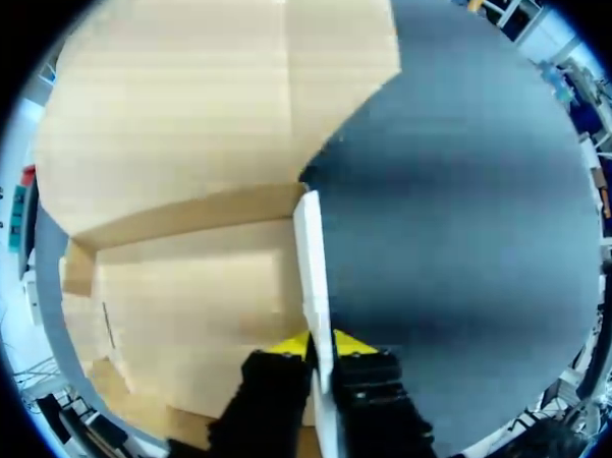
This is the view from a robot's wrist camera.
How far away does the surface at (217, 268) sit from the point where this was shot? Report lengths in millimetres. 111
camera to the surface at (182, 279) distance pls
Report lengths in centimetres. 11.2
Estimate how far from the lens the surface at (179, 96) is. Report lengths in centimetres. 14.1
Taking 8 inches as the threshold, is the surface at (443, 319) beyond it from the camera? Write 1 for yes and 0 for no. 0
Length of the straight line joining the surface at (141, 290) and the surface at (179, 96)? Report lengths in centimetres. 16.6
